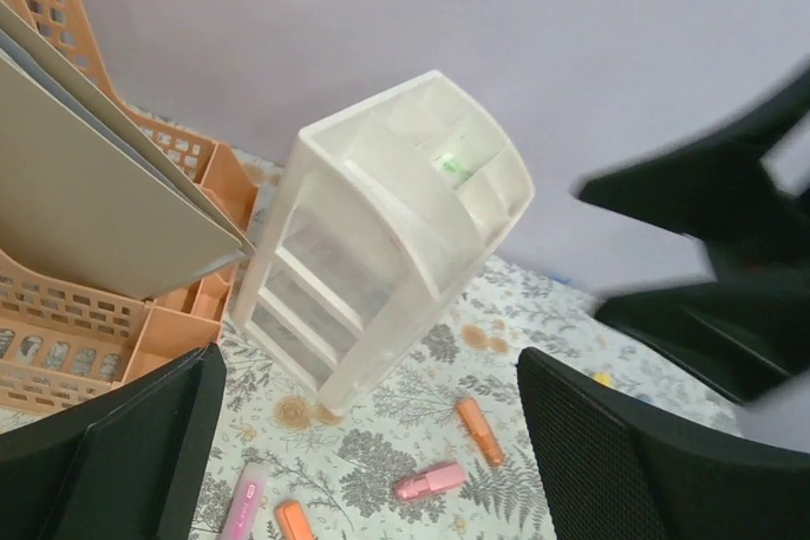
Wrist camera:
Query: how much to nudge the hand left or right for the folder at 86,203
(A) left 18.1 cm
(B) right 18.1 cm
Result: A
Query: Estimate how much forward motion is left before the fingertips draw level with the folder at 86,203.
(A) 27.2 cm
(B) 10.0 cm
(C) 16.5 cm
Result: C
